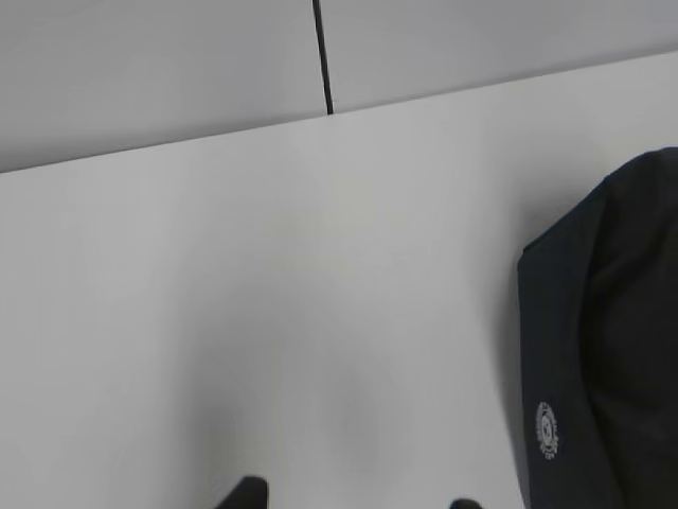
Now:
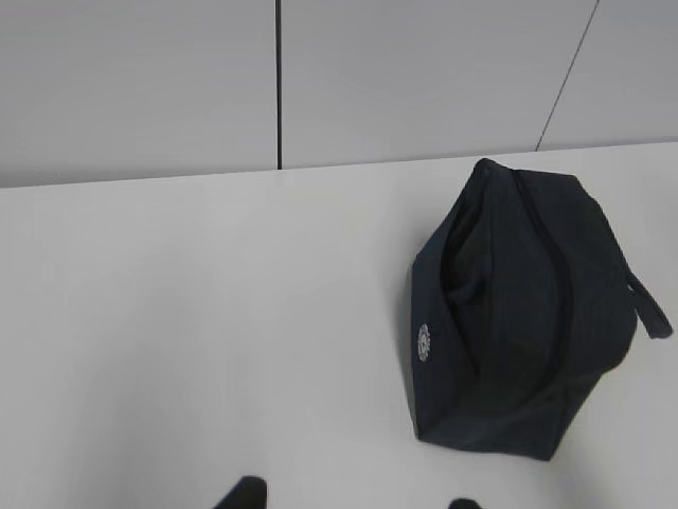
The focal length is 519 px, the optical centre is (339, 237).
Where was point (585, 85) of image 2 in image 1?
out of view
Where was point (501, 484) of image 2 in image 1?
out of view
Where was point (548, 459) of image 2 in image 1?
out of view
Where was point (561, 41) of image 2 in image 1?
out of view
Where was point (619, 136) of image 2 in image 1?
out of view
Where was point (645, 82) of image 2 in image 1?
out of view
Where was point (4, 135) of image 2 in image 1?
out of view
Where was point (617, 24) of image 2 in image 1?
out of view
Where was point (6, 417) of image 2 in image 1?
out of view
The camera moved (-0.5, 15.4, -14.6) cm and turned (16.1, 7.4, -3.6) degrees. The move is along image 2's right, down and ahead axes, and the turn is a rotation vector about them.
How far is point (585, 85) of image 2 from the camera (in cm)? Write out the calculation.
Same point in image 1: out of view, so can't triangulate
Estimated depth ~ 69.0 cm
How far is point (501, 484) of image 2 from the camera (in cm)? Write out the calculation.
Same point in image 1: out of view, so can't triangulate
Estimated depth ~ 43.0 cm
